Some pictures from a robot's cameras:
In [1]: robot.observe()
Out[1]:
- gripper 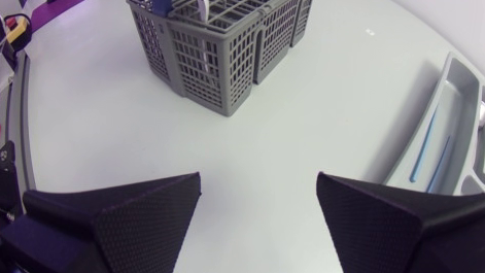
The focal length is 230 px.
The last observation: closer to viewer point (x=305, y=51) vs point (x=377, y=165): point (x=377, y=165)
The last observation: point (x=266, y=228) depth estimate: 8.3 inches
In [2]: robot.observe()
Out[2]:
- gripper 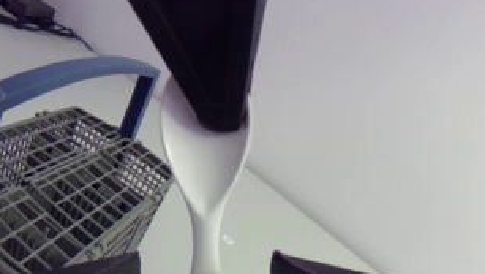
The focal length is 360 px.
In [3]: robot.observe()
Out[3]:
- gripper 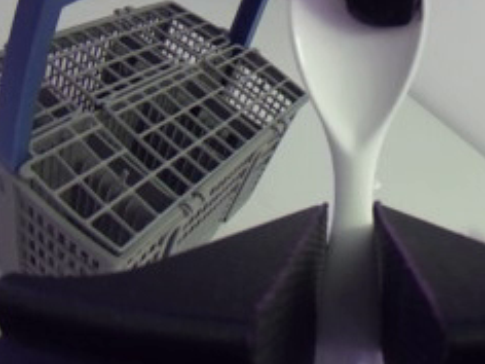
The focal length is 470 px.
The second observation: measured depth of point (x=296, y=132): 29.5 inches
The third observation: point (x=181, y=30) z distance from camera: 13.7 inches
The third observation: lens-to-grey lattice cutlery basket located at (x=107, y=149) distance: 9.3 inches
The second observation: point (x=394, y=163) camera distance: 26.3 inches
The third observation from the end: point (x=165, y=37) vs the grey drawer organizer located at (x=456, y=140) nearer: point (x=165, y=37)
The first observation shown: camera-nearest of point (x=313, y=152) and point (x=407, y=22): point (x=313, y=152)
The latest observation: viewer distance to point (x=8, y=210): 8.6 inches
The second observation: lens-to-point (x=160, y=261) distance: 16.1 inches
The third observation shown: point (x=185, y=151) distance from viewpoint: 10.0 inches
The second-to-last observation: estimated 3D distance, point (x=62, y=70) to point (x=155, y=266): 10.9 inches
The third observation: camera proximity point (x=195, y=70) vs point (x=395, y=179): point (x=195, y=70)
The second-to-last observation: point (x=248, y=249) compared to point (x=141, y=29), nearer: point (x=248, y=249)
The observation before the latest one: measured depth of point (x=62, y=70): 8.0 inches
